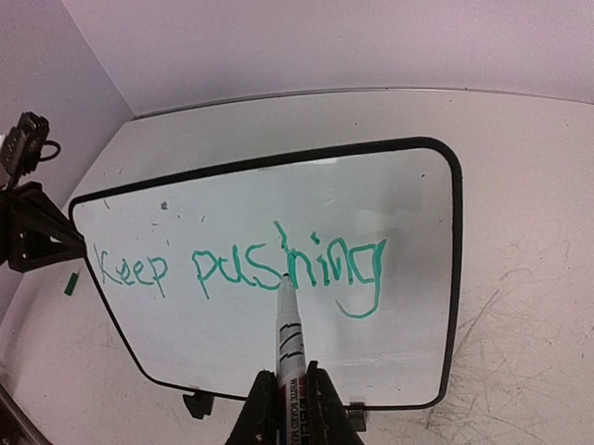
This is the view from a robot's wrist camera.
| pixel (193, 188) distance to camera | 7.6 inches |
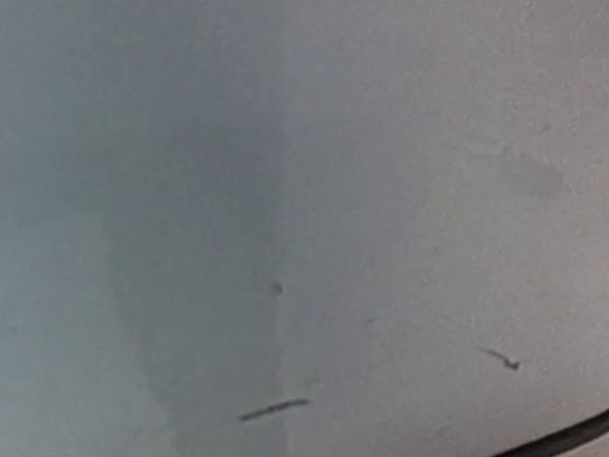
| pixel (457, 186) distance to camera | 2.7 inches |
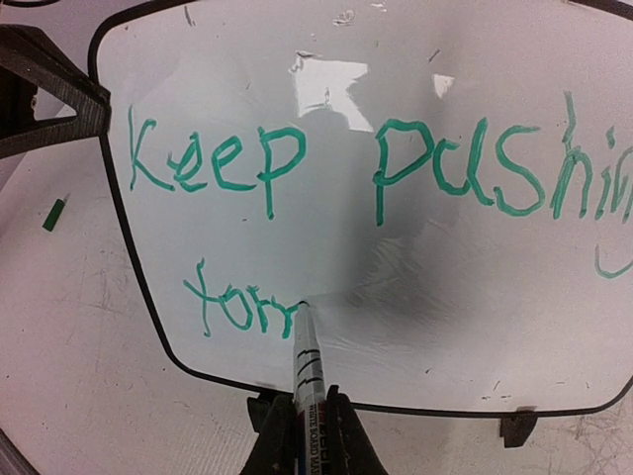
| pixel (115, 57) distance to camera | 4.6 inches |
